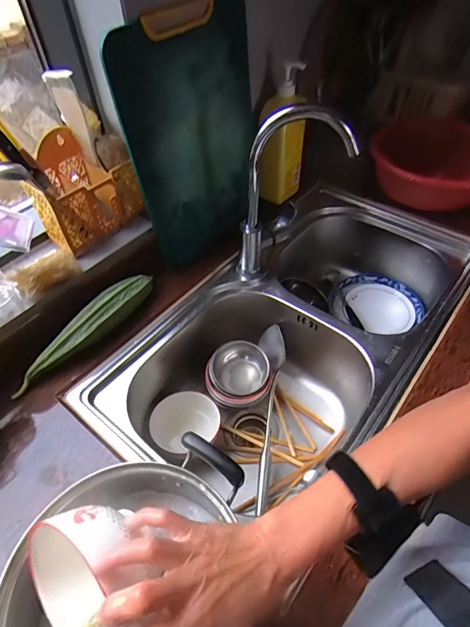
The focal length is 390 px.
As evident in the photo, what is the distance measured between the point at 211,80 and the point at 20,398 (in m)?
0.630

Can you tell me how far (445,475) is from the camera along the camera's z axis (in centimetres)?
31.0

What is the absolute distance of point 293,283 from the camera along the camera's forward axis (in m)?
0.954

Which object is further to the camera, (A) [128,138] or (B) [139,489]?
(A) [128,138]

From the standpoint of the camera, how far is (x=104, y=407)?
2.065 feet

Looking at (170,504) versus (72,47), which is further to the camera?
(72,47)

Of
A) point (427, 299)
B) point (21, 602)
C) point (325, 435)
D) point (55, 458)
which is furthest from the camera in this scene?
point (427, 299)

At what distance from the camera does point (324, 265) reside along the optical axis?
3.397 ft

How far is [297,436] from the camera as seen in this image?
77.2 centimetres

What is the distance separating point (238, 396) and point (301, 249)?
17.98 inches

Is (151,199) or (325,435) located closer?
(151,199)

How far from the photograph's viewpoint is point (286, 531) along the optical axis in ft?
1.042

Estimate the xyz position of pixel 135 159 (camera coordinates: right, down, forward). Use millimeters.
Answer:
(-158, -244, 619)

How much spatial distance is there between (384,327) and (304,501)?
664mm

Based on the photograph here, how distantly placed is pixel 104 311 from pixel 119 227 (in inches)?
7.27

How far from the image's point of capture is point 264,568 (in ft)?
0.983

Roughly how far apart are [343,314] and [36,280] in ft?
2.133

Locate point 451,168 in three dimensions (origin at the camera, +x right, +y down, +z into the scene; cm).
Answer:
(56.1, -37.5, 101.5)

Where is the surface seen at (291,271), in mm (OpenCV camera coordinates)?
(152, -115, 1057)

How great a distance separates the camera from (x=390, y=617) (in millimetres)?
319

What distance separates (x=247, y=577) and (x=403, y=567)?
0.159 m

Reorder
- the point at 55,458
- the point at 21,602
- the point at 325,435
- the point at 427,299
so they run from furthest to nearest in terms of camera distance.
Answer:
the point at 427,299 > the point at 325,435 > the point at 55,458 > the point at 21,602

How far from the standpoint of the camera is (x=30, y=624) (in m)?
0.385
